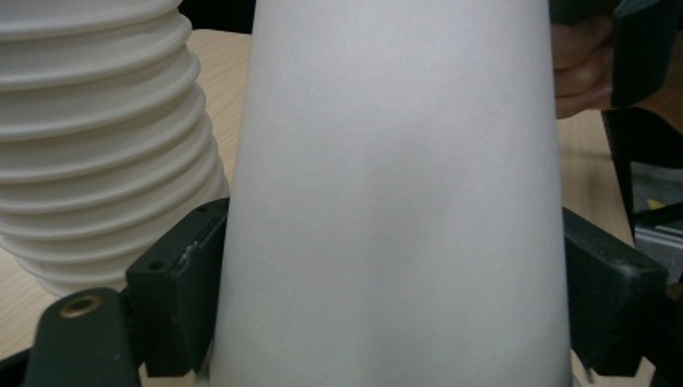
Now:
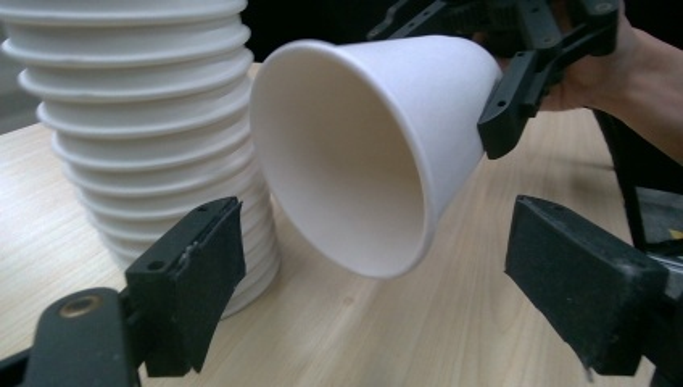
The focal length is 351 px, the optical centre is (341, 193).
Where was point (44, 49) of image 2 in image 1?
out of view
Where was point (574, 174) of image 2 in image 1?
[571, 163]
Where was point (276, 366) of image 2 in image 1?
out of view
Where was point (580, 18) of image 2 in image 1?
moved
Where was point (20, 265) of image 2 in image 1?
out of view
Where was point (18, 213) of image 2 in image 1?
out of view
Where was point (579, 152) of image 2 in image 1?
[575, 138]
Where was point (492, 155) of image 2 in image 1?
moved
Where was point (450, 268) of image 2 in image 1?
hidden
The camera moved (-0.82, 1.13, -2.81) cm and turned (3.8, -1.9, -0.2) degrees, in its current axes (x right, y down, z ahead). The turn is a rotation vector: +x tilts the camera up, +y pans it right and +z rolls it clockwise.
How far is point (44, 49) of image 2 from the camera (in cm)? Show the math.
Match in image 1: out of view, so can't triangulate
Estimated depth ≈ 11.2 cm
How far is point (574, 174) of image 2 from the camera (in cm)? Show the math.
Match in image 1: (571, 163)
Lens distortion: small
With the camera's turn undone = (571, 163) rotated by (-3.8, 1.9, 0.2) degrees = (587, 187)
Shift in x = 587 - 574 = 13 px
Pixels from centre = 587 - 341 = 246 px
Depth = (focal length * move right - pixels from centre * move ahead) / shift = (351 * (-0.82) - 246 * (-2.81)) / 13 = (-287.82 - (-691.26)) / 13 = 403.44 / 13 = 31.0 cm
